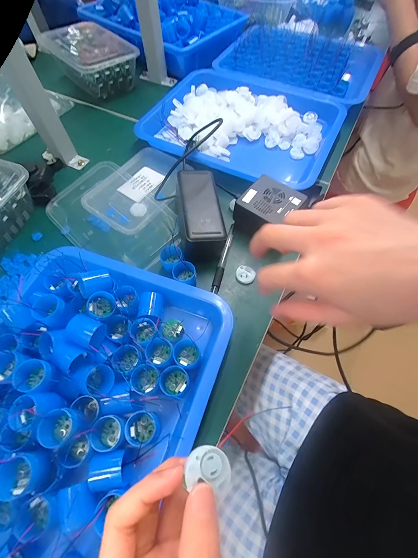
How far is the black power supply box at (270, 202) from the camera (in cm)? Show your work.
Edge pixels: (240, 232), (287, 185)
Actual span ≈ 9.5 cm
Apparent span = √((287 − 240)² + (232 − 185)²) = 66 px
Focal length ≈ 260 px
Distance = focal length × actual span ÷ apparent span = 260 × 9.5 ÷ 66 = 37.4 cm
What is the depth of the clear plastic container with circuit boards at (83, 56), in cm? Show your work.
Edge pixels: (47, 31), (133, 88)
Actual span ≈ 22.5 cm
Apparent span = √((133 − 47)² + (88 − 31)²) = 103 px
Distance = focal length × actual span ÷ apparent span = 260 × 22.5 ÷ 103 = 56.8 cm
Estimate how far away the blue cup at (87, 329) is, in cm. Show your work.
Edge pixels: (67, 323), (104, 340)
Actual span ≈ 4.3 cm
Apparent span = √((104 − 67)² + (340 − 323)²) = 41 px
Distance = focal length × actual span ÷ apparent span = 260 × 4.3 ÷ 41 = 27.3 cm
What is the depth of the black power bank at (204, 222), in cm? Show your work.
Edge pixels: (192, 170), (207, 262)
Actual span ≈ 13.3 cm
Apparent span = √((207 − 192)² + (262 − 170)²) = 93 px
Distance = focal length × actual span ÷ apparent span = 260 × 13.3 ÷ 93 = 37.2 cm
